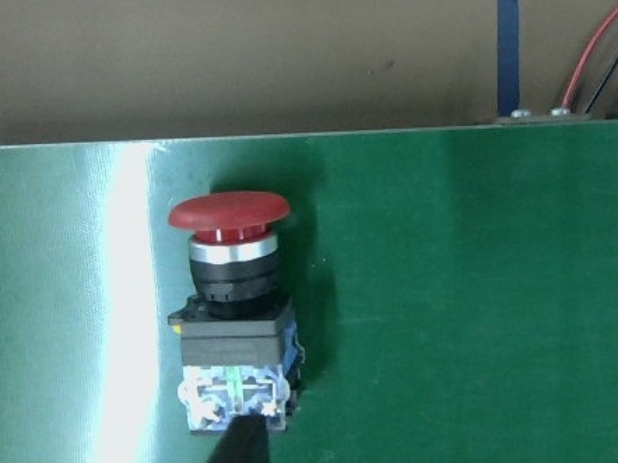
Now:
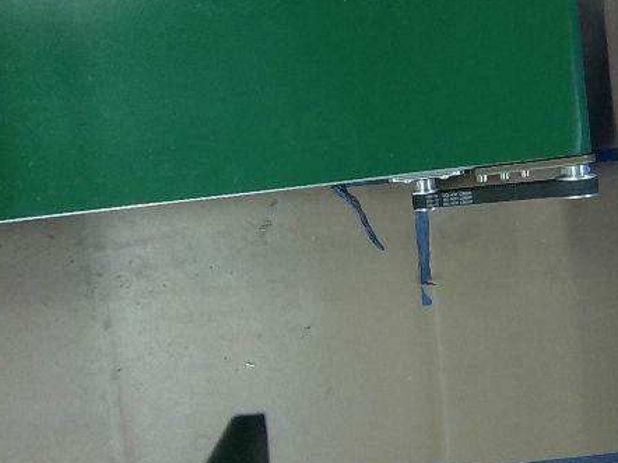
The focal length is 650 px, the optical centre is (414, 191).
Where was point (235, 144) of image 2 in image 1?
hidden
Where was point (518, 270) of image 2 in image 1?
out of view
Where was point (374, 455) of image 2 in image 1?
out of view
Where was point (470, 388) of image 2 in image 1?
out of view
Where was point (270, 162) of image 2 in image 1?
out of view
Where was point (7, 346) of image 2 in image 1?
out of view
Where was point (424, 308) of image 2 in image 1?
out of view
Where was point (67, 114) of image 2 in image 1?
out of view
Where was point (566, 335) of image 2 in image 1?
out of view
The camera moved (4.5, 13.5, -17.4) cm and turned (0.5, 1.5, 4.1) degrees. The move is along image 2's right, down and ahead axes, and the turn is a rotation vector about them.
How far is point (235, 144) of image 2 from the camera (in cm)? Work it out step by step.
In image 1: hidden, so can't triangulate
Estimated depth: about 41.6 cm
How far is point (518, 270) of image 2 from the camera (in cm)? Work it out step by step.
In image 1: out of view, so can't triangulate
Estimated depth: about 49.8 cm
